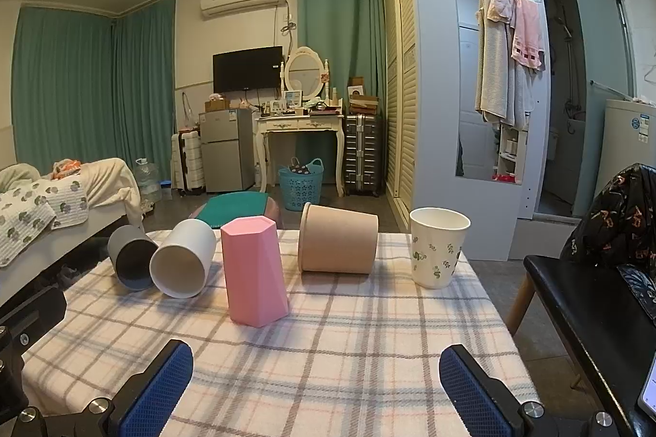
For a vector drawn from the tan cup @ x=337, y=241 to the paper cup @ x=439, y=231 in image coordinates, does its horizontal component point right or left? right
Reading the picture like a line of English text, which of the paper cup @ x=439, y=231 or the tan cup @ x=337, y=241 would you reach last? the paper cup
